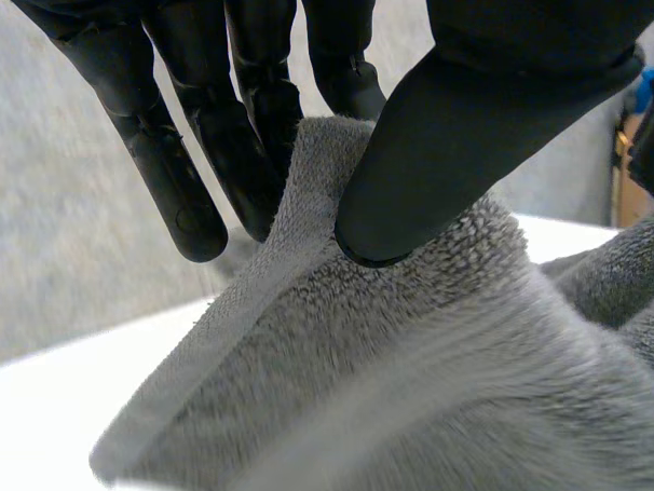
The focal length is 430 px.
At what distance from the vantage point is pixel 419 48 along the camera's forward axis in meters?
0.811

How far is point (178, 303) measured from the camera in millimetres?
678

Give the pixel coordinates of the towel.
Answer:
[408, 353]

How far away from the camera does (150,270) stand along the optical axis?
647 mm

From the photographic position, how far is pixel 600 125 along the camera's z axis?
1.159 metres

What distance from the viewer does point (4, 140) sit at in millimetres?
526

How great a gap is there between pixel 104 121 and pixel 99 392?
35.7 centimetres

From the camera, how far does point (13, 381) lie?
53.4 centimetres

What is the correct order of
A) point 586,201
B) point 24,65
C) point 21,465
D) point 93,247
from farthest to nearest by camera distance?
point 586,201
point 93,247
point 24,65
point 21,465

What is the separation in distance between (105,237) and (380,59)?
0.558 m

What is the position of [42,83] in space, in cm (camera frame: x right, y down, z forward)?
(-36.4, -20.7, 53.4)

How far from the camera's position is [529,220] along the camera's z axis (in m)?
0.865

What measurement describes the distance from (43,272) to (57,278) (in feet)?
0.063

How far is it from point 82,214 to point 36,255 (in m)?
0.081

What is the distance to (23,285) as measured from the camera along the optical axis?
1.860 ft

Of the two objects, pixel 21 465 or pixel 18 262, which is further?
pixel 18 262

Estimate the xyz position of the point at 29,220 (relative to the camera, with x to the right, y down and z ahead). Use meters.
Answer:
(-0.397, -0.033, 0.556)

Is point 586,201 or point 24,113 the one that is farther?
point 586,201
